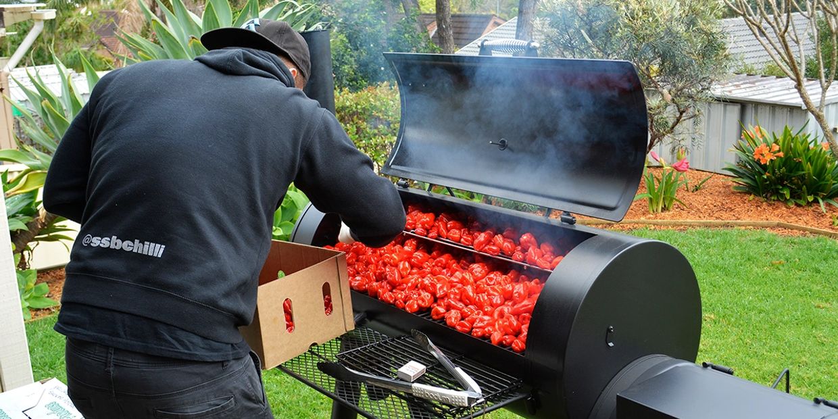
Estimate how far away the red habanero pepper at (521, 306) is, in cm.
237.1
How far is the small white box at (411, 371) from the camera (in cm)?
211.7
